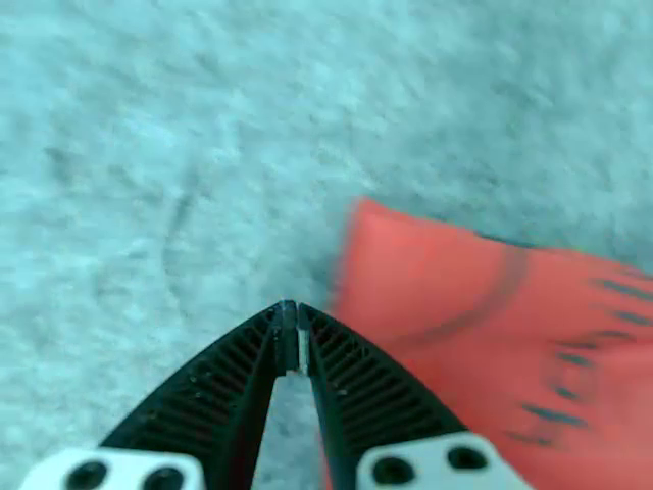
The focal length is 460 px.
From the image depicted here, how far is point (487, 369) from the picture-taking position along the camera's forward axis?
13.9cm

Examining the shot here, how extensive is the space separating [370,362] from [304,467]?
57 millimetres

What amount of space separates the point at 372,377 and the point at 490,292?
0.057 m

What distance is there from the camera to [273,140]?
0.127m

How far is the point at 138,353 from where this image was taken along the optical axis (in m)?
0.128

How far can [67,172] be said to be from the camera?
0.120m

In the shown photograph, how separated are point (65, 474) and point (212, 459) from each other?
0.022m

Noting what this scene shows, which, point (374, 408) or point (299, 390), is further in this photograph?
point (299, 390)

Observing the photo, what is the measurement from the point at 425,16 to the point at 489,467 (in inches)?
4.40

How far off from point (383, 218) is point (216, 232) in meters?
0.047

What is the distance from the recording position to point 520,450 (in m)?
0.141

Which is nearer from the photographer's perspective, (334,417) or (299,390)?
(334,417)

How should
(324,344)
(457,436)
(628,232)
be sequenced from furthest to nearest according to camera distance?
(628,232), (324,344), (457,436)

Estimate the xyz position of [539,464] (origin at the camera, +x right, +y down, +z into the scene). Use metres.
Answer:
(0.068, 0.069, 0.141)

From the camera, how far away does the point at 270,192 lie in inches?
5.07

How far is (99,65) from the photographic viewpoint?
4.67 inches

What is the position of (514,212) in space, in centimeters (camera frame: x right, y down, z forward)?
(6.0, -0.8, 14.0)

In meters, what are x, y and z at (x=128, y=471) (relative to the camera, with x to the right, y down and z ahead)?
(-0.029, 0.035, 0.071)

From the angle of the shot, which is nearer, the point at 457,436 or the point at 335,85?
the point at 457,436

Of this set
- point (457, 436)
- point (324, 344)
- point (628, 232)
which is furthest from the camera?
point (628, 232)

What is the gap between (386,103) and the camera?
0.130 metres

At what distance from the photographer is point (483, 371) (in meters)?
0.139

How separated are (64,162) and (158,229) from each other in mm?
28
